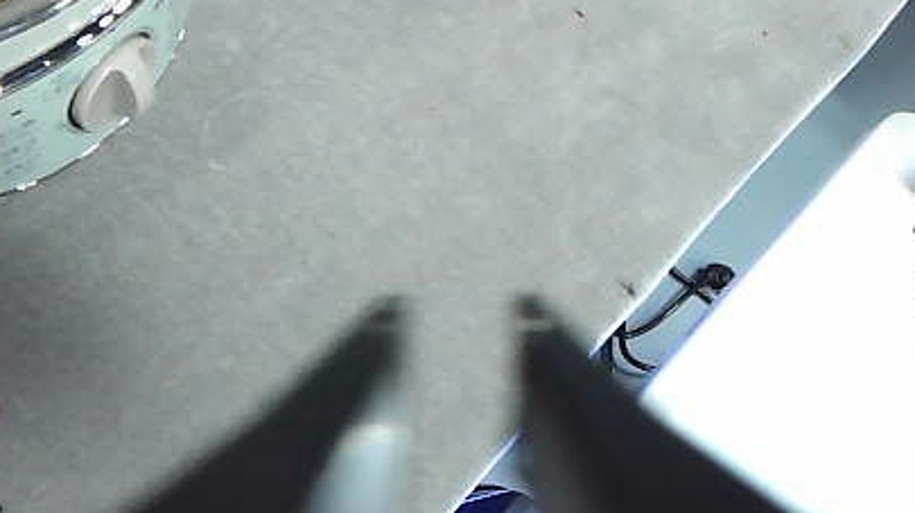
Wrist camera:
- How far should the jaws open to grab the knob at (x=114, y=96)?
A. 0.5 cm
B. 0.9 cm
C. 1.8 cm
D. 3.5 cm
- D.
